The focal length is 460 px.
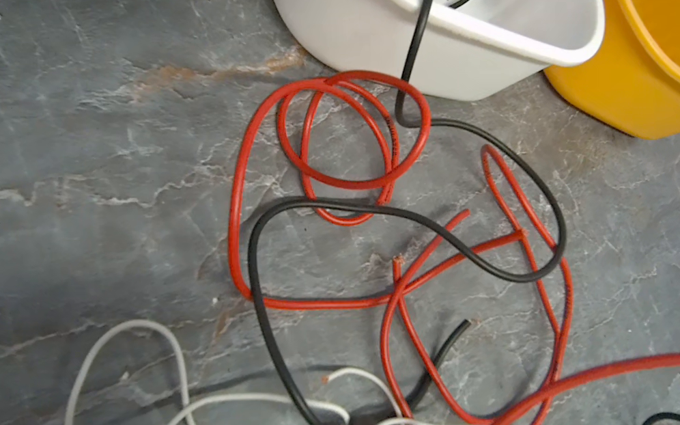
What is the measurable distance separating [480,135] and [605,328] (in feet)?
0.425

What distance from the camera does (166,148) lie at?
0.165 meters

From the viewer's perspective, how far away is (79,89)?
154 mm

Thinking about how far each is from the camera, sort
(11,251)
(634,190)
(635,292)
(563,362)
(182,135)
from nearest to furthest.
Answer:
(11,251) < (182,135) < (563,362) < (635,292) < (634,190)

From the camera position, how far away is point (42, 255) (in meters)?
0.138

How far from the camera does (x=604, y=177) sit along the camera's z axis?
30.9 centimetres

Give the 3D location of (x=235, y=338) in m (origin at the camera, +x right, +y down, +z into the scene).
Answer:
(-0.036, 0.040, 0.162)

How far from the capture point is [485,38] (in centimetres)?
16.8

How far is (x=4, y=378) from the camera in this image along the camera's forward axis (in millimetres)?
128

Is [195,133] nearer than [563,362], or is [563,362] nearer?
[195,133]

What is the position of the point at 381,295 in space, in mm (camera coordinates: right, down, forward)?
(18, 32, 196)

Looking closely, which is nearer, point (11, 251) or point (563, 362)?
point (11, 251)

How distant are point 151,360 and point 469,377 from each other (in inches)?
5.31

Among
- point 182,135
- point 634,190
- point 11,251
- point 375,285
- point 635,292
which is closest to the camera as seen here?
point 11,251

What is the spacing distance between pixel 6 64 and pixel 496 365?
22.4cm

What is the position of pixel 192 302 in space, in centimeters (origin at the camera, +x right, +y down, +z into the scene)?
(-5.0, 2.8, 15.7)

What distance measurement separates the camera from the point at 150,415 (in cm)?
14.3

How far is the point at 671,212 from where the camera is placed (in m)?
0.344

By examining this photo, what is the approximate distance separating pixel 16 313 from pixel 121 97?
7.3cm

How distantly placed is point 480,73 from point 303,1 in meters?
0.086

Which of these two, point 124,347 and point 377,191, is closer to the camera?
point 124,347

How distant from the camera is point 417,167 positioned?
0.738 feet

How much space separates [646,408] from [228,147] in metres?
0.267
